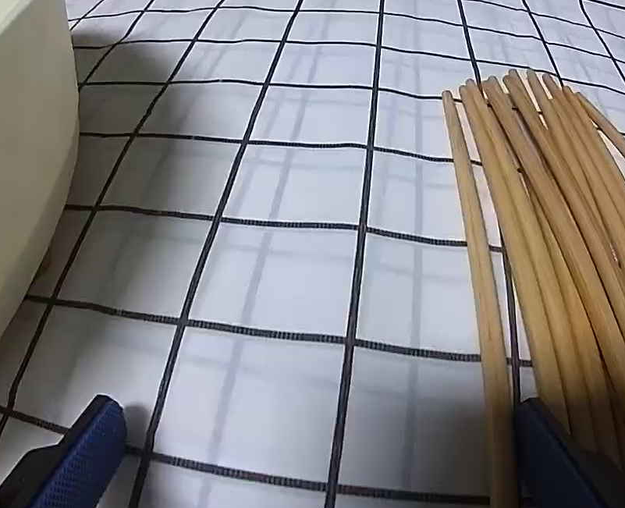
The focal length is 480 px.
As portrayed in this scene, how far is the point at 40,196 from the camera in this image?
0.404 feet

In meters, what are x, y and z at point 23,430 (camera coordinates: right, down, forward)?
(-0.081, 0.048, 0.109)

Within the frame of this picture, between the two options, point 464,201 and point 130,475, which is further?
point 464,201

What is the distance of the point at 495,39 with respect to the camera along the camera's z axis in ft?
0.742

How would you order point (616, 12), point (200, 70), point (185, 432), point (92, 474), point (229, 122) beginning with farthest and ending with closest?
point (616, 12) → point (200, 70) → point (229, 122) → point (185, 432) → point (92, 474)

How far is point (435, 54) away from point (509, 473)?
0.618 ft

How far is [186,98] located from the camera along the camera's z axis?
194mm

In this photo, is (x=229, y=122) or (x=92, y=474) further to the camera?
(x=229, y=122)

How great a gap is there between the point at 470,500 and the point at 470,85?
0.544 feet

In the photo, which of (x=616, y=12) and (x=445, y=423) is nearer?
(x=445, y=423)

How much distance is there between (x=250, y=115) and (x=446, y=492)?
15.2 centimetres

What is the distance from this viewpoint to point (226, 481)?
103 mm

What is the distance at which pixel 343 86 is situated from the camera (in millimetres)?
196

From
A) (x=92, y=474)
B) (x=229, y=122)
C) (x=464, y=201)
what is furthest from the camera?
(x=229, y=122)

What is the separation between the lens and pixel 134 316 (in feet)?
0.432

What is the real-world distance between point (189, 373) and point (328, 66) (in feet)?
0.489

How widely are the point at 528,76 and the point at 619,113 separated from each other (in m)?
0.050

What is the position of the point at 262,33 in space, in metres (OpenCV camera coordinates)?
(-0.026, -0.113, 0.226)

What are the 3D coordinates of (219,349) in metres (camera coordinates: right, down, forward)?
(-0.025, 0.026, 0.125)

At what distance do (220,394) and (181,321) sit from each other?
0.025 metres

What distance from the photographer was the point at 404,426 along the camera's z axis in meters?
0.112

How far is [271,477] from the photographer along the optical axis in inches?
4.10

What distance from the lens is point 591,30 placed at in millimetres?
244
